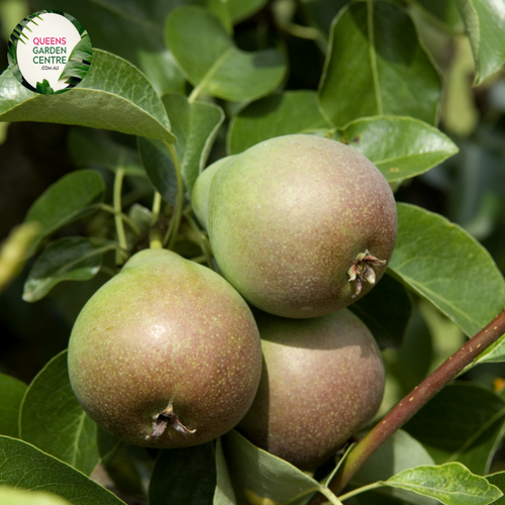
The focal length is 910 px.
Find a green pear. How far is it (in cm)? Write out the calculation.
Pixel: (299, 223)
Edges: (194, 191), (392, 251)
Size in pixels = sqrt((392 - 194)^2 + (251 - 191)^2) = 207 px
Actual size ≈ 7.3 cm
Distance from the camera = focal length * actual size / size in pixels = 910 * 7.3 / 207 = 32.1 cm
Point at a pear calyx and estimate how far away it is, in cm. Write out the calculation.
Pixel: (167, 422)
Edges: (153, 425), (195, 429)
Size in pixels = sqrt((195 - 153)^2 + (429 - 425)^2) = 42 px
Actual size ≈ 1.4 cm
Distance from the camera = focal length * actual size / size in pixels = 910 * 1.4 / 42 = 30.3 cm
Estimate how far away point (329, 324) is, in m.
0.350
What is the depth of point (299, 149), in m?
0.327
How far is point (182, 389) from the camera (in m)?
0.303
